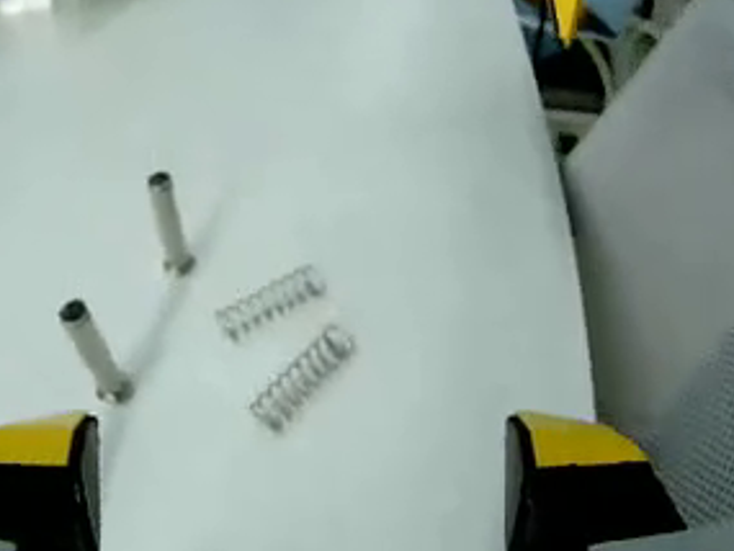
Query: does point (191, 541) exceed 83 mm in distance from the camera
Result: Yes.
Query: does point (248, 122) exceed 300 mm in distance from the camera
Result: Yes.
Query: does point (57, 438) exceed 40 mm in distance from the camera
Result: Yes.
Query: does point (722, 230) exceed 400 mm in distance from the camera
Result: No.
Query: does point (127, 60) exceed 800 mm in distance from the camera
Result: No.
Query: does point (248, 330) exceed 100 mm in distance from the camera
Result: Yes.
